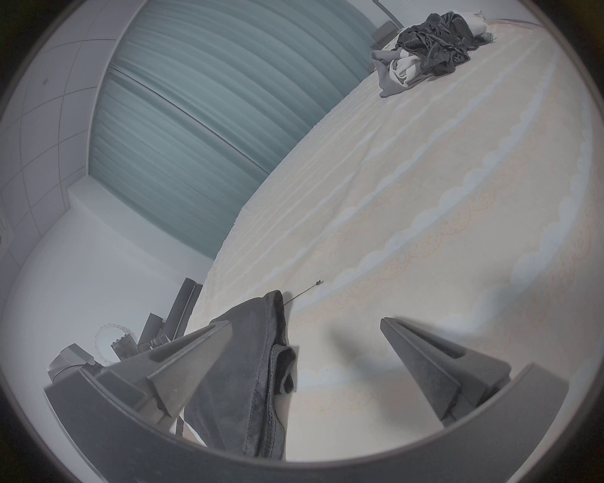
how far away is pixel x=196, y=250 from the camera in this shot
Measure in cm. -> 222.6 centimeters or so.
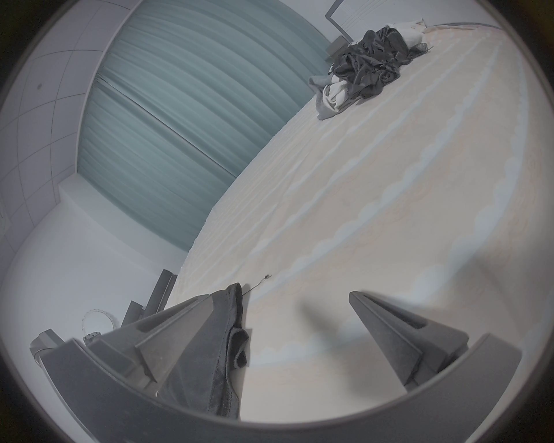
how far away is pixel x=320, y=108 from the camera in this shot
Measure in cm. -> 34.6 centimeters or so.
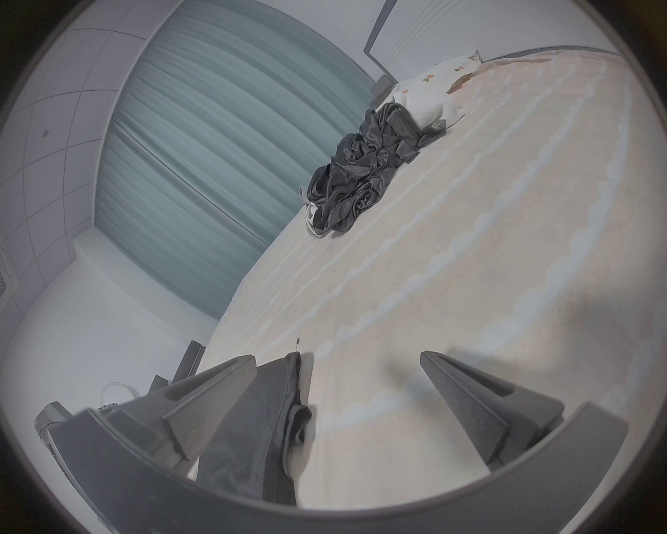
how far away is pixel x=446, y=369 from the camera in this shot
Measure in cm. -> 6.5 centimeters or so.
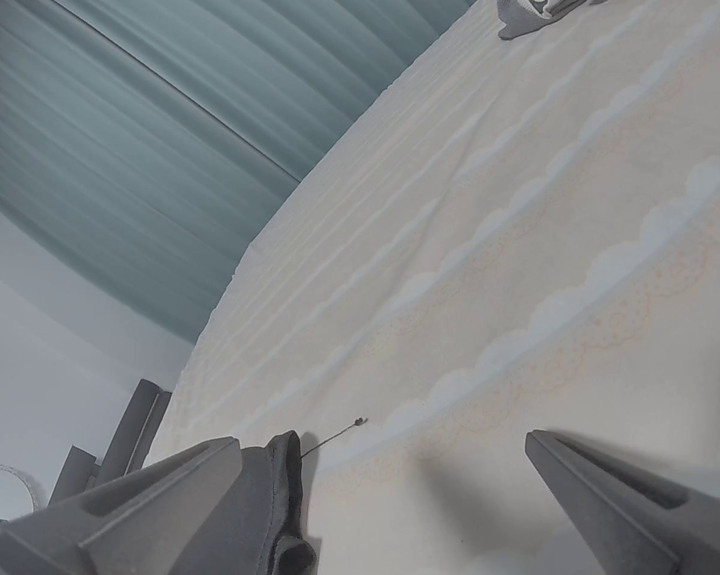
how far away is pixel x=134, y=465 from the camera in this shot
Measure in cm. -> 155.5 centimeters or so.
